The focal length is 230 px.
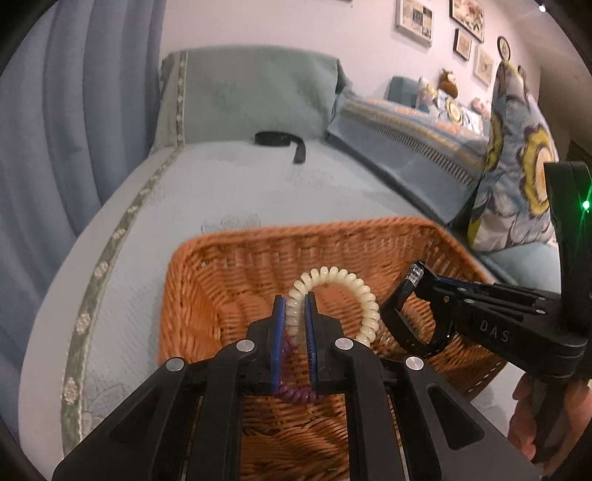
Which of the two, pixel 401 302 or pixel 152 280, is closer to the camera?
pixel 401 302

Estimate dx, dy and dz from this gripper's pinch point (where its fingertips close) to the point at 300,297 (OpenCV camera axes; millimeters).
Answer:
(3, -6, -8)

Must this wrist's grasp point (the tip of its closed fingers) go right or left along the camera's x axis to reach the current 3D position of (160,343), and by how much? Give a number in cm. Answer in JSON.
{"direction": "left", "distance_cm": 7.9}

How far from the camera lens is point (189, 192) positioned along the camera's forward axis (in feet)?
1.312

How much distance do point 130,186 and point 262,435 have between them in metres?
0.586

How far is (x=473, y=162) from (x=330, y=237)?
0.404 m

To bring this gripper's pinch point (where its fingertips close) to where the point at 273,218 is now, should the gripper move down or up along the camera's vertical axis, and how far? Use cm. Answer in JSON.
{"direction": "up", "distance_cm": 7.5}

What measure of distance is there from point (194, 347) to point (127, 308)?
12.6 centimetres

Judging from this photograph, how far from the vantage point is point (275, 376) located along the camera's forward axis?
6.4cm

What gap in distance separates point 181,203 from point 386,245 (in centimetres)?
33.5

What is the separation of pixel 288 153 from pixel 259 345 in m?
0.672

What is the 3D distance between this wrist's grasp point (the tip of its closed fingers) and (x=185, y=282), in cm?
8.4

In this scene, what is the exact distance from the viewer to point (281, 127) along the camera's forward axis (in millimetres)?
848

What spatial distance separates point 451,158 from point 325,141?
618mm

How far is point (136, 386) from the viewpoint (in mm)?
127

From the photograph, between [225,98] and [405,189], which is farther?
[225,98]

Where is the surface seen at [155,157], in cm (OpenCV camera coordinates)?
(-48.8, -30.5, 64.5)

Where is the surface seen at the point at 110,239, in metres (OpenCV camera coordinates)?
(-0.290, -0.009, 0.269)

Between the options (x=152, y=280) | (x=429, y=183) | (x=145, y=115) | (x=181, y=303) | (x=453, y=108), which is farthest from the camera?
(x=453, y=108)

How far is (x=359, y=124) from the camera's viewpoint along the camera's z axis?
2.376 ft

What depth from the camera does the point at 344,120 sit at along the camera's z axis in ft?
2.670

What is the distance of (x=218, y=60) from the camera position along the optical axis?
25.98 inches

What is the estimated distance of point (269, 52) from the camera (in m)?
0.696

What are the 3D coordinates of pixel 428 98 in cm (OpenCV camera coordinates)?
(67.3, -74.1, 83.1)

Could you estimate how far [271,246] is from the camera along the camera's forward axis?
0.202m

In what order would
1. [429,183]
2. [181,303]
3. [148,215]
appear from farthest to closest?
[429,183] → [148,215] → [181,303]
